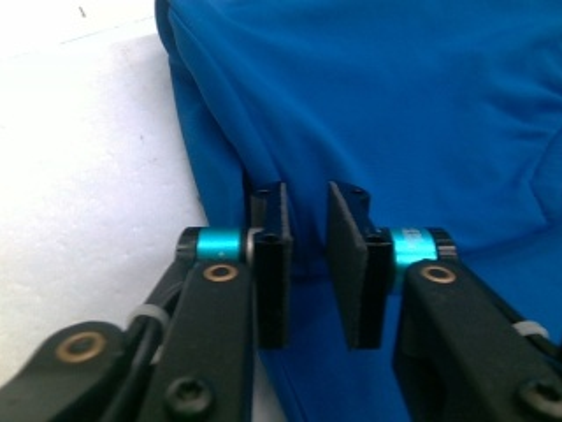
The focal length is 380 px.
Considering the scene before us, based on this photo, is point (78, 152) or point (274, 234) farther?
point (78, 152)

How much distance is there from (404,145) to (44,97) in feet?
0.39

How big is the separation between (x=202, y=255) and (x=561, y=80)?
6.69 inches

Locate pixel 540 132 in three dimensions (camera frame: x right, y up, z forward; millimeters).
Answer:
(98, 30, 145)

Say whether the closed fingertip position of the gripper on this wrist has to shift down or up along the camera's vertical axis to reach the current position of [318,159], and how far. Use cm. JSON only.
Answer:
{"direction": "up", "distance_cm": 2.3}

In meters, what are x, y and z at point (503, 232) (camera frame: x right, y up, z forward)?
(0.070, -0.007, 0.121)

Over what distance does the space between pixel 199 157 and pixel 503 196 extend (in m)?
0.10

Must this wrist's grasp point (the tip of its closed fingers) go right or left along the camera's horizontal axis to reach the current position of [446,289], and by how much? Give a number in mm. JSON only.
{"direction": "right", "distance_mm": 21}

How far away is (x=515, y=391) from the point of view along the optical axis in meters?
0.05

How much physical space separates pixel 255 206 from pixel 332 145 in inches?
1.35

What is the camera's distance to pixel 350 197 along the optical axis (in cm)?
9.4

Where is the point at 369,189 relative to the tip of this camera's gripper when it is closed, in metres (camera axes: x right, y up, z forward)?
(0.019, 0.014, 0.001)

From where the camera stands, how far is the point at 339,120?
124mm

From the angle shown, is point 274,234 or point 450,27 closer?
point 274,234

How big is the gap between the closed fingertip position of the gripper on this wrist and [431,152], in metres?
0.05

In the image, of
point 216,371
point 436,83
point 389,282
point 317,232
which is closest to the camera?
point 216,371

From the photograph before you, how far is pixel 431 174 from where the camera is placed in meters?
0.12

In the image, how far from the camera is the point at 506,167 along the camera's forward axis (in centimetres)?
13.2

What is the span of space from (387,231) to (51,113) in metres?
0.11

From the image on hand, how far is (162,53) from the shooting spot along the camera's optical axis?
13.9cm

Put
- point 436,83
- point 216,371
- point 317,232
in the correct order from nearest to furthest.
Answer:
point 216,371 < point 317,232 < point 436,83

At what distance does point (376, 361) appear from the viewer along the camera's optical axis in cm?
9.4

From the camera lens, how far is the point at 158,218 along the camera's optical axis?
0.11 m

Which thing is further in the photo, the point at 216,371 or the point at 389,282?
the point at 389,282

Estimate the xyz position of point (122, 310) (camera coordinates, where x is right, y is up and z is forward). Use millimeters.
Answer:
(-43, -27, 101)

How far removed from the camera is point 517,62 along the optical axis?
0.16 m

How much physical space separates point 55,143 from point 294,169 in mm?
75
